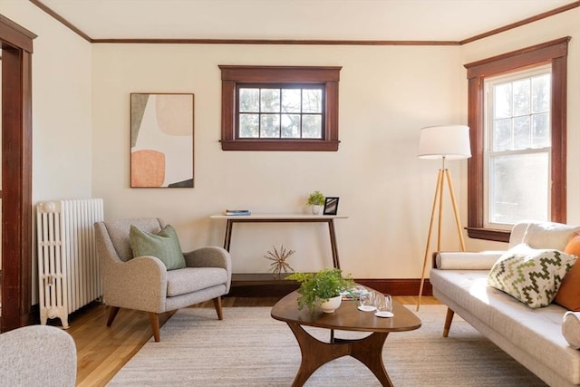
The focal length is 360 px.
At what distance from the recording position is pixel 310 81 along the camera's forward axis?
3.68m

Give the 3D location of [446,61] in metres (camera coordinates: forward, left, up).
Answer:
(3.71, -1.60, 1.36)

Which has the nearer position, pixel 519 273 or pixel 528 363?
pixel 528 363

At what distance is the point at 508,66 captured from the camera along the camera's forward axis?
3.32 m

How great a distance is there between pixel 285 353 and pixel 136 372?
901 mm

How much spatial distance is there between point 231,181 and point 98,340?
1775 millimetres

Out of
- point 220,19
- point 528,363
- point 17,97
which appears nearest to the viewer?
point 528,363

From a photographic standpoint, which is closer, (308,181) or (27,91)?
(27,91)

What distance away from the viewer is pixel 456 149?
3066 millimetres

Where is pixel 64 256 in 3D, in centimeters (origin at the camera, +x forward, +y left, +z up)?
(281, 175, -49)

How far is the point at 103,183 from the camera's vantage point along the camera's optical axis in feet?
12.0

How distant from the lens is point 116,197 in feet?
12.0

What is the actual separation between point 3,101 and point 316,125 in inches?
104

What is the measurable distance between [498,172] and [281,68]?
2358 millimetres

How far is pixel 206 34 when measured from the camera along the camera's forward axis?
3.54 metres

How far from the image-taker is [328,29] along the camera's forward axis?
3.42 meters

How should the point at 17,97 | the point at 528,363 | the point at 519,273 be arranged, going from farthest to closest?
the point at 17,97
the point at 519,273
the point at 528,363

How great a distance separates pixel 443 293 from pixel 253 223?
6.21ft

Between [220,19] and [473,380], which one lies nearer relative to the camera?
[473,380]

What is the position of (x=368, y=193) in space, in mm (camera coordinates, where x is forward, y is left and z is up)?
(3703, -803, 0)

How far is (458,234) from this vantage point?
371 centimetres

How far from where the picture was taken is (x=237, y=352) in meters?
2.39

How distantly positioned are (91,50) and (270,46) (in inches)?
70.6
